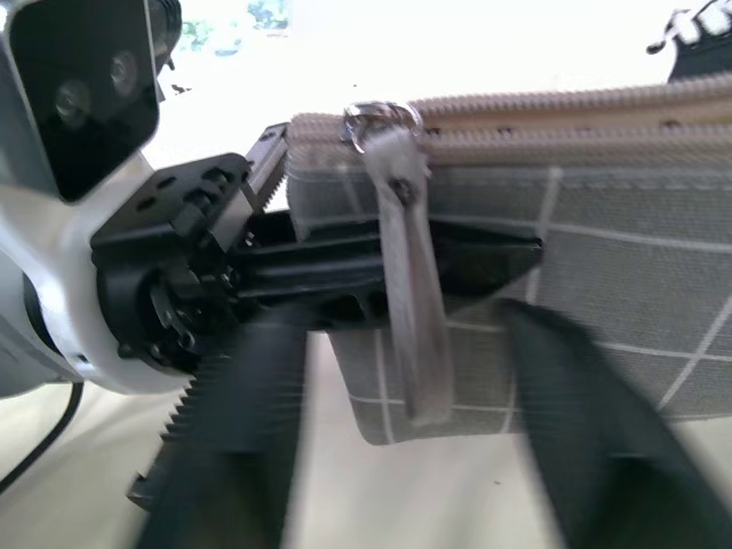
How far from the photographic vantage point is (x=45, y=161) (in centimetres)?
8.5

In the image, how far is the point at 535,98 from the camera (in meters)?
0.085

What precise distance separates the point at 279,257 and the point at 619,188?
2.93 inches

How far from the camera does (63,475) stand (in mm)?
214

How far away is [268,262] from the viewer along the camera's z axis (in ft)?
0.360

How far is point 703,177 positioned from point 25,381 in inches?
7.33

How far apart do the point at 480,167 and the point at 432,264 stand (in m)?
0.022

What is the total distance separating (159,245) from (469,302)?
7.3cm

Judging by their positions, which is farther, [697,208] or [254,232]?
[254,232]

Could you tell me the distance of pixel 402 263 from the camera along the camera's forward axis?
0.293 ft

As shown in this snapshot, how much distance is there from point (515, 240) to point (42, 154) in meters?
0.096

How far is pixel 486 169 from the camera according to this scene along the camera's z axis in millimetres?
91

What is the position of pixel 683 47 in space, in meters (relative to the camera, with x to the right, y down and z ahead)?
(0.224, -0.157, 0.314)

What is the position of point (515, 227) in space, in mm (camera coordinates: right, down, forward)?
(34, -10, 99)

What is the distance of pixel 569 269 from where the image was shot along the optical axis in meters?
0.105

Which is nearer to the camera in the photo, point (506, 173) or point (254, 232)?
point (506, 173)

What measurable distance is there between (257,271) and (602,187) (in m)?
0.078

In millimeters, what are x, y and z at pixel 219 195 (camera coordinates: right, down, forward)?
(-36, -20, 114)

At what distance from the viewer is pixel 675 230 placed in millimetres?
94

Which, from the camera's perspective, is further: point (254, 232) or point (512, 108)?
point (254, 232)

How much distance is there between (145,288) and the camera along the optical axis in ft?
0.352
